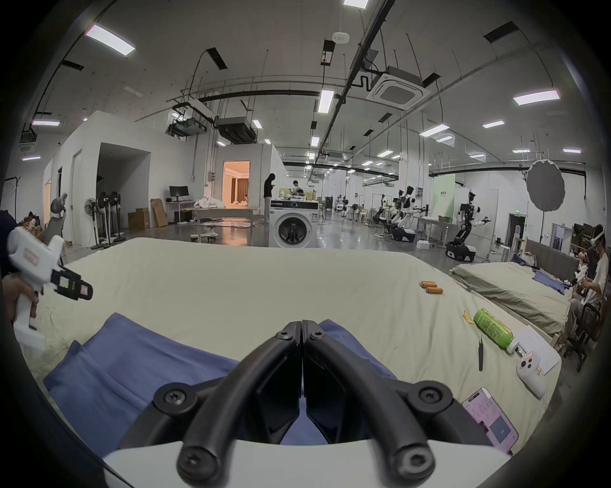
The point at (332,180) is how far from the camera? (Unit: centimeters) 810.9
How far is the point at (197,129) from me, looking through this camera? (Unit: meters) 4.756
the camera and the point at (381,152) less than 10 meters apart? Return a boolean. true
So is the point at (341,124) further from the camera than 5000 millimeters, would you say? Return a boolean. true
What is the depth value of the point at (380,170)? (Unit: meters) 7.923
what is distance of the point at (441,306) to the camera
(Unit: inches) 18.1
